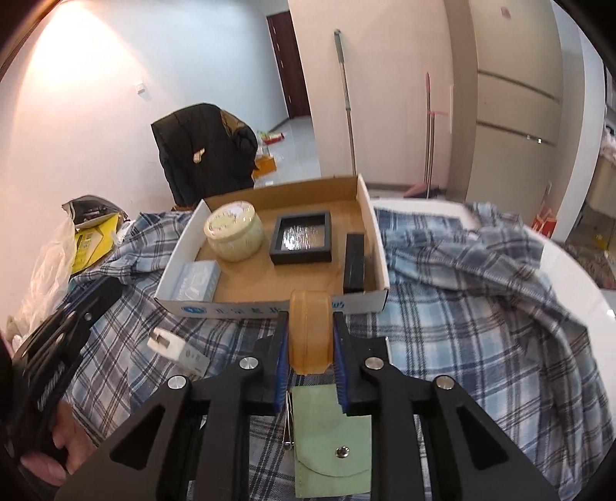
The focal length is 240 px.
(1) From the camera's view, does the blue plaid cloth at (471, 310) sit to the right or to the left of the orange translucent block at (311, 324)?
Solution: right
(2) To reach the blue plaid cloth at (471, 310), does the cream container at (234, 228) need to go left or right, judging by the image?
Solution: right
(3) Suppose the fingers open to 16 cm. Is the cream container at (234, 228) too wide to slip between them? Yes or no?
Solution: no
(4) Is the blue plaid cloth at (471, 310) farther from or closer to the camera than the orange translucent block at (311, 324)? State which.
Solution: farther
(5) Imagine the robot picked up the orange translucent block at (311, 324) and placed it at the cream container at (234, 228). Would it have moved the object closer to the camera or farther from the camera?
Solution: farther
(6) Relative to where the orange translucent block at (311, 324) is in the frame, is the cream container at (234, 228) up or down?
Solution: up
